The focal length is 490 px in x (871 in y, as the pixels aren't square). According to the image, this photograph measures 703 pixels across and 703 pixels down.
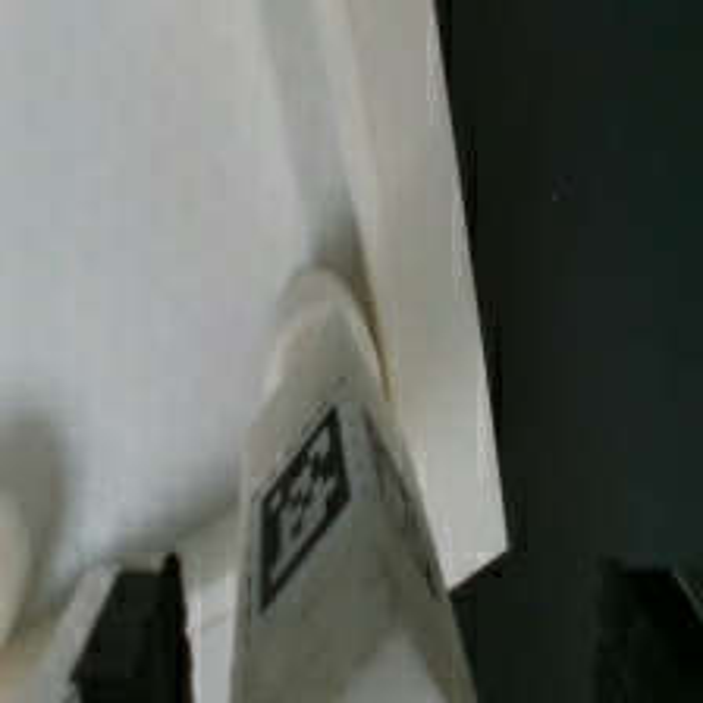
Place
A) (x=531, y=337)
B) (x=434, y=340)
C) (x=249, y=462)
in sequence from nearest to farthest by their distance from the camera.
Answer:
1. (x=249, y=462)
2. (x=434, y=340)
3. (x=531, y=337)

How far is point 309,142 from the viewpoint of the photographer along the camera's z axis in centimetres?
15.4

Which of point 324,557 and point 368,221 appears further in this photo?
point 368,221

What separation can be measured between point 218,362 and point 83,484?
0.161 feet

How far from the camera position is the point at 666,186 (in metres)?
0.175

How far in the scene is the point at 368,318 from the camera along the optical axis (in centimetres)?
15.7

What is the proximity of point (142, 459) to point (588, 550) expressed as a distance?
16.5cm

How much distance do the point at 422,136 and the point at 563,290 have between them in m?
0.073

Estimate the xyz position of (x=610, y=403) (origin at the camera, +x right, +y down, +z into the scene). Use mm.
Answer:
(94, 12, 185)

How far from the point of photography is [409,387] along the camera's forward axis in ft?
0.469

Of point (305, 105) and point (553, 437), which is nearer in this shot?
point (305, 105)

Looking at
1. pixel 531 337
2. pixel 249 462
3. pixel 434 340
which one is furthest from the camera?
pixel 531 337

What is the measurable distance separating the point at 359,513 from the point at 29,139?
124 mm

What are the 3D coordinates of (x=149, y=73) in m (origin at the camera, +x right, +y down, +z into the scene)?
(-0.061, -0.045, 0.146)

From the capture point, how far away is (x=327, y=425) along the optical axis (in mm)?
102

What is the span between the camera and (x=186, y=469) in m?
0.165

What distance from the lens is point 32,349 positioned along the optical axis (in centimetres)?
15.3

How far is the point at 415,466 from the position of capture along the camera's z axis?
147 mm

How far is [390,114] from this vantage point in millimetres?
130

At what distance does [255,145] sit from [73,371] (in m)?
0.070

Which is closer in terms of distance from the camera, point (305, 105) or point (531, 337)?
point (305, 105)

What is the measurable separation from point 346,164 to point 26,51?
9.3 cm

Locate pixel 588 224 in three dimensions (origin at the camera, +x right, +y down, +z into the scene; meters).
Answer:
(0.080, -0.024, 0.173)
